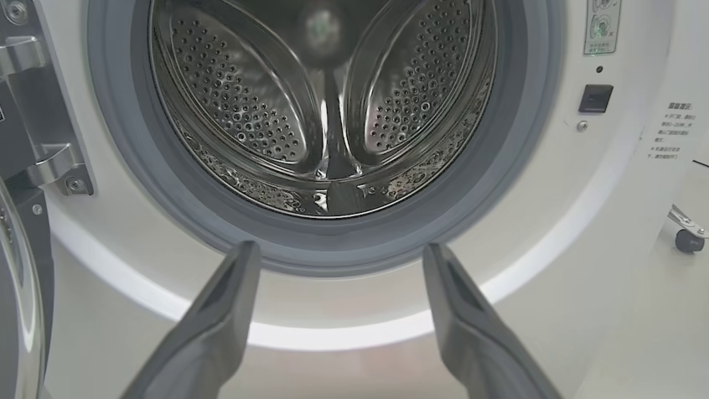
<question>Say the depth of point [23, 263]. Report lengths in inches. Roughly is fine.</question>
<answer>Estimated at 6 inches.</answer>
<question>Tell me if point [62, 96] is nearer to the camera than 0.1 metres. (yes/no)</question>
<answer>No.</answer>
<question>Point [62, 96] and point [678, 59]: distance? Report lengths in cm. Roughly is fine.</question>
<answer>Roughly 42 centimetres.</answer>
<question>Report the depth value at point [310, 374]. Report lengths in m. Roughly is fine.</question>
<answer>0.40 metres from the camera.</answer>
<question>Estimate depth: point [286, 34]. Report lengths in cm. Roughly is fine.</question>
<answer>About 61 centimetres.</answer>
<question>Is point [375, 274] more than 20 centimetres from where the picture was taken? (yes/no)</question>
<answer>Yes.</answer>
